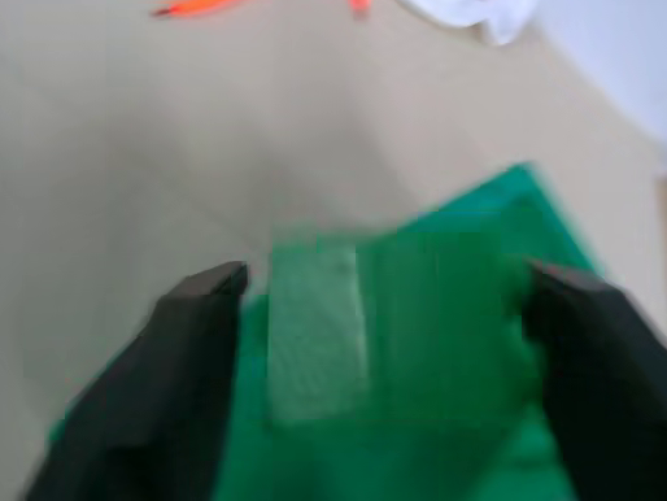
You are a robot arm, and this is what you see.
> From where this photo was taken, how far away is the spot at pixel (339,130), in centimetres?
30.4
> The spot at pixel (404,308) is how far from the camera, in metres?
0.095
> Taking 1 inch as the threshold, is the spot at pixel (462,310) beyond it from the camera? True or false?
True.
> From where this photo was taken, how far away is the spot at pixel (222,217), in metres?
0.239
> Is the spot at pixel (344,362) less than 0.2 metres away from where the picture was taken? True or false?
True.
